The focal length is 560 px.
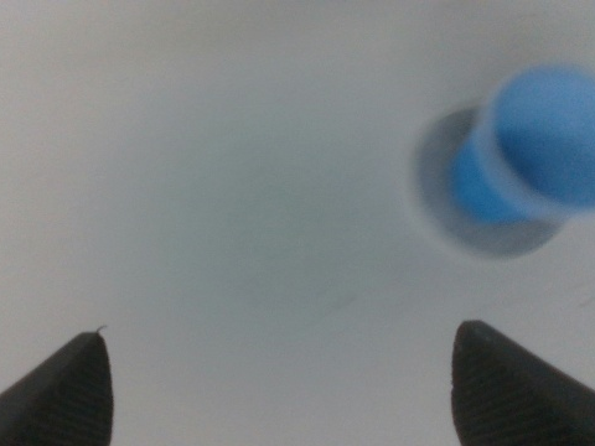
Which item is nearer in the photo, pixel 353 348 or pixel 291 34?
pixel 353 348

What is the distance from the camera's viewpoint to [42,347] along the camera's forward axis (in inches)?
11.04

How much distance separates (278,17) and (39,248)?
0.610ft

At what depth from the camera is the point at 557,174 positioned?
286mm

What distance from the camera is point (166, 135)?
12.19 inches

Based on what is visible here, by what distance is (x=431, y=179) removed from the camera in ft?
1.030

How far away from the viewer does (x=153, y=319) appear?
0.288 meters

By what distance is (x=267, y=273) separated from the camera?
29.7 cm

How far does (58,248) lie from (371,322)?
0.555ft

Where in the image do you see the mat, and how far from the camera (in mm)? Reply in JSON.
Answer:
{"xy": [441, 197], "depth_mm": 312}

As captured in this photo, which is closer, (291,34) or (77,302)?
(77,302)

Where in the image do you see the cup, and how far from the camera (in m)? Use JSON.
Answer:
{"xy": [557, 140], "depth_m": 0.285}

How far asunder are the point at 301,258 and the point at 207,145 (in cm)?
8.2

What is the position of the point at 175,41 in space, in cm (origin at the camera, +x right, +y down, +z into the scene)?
(-7.0, -10.5, 32.1)

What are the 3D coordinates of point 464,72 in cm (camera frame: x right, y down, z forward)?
(9.5, -8.6, 32.8)

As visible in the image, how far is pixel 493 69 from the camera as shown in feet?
1.085

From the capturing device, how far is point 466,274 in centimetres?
30.4

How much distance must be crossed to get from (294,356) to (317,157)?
10.8 centimetres
